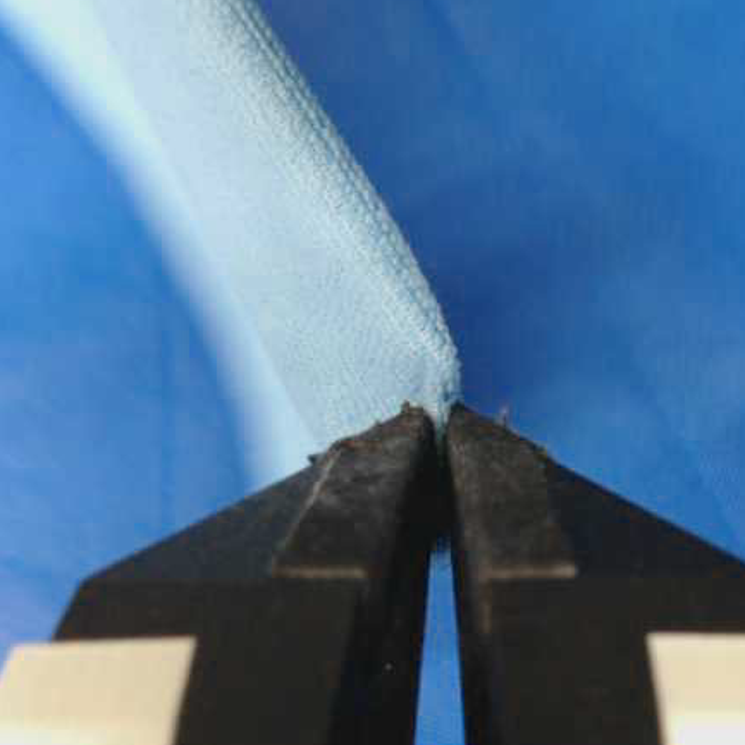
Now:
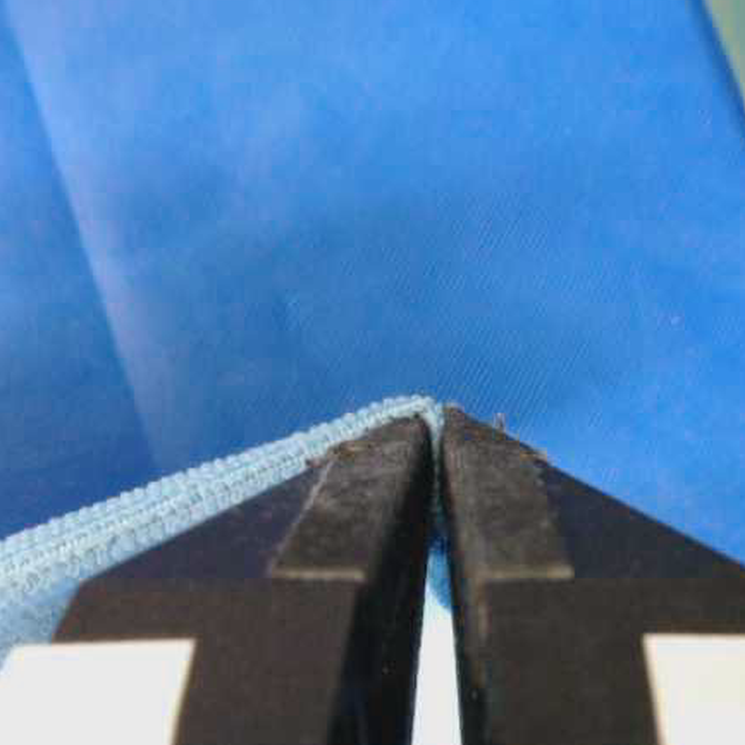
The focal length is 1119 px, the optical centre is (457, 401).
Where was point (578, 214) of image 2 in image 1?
out of view
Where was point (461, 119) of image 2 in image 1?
out of view
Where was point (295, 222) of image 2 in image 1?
out of view
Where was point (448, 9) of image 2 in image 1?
out of view
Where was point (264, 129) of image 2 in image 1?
out of view
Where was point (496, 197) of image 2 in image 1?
out of view
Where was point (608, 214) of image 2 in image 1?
out of view
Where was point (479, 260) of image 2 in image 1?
out of view
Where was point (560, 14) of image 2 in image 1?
out of view
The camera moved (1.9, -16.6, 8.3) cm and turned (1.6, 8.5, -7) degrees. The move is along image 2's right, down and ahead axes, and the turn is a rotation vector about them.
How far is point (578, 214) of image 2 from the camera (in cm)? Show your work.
In image 1: out of view, so can't triangulate
Depth by eye ≈ 27.6 cm
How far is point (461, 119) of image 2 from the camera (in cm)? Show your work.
In image 1: out of view, so can't triangulate
Depth by eye ≈ 27.7 cm
